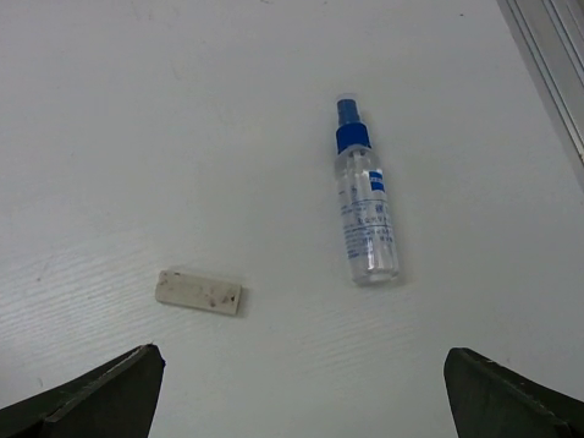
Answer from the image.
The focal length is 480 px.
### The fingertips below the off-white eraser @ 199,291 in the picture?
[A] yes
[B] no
A

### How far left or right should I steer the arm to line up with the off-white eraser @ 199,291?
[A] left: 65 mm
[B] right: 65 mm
A

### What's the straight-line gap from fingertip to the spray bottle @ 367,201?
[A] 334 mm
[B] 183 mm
B

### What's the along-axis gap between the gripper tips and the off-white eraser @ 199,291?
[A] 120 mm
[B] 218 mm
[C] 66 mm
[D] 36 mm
A

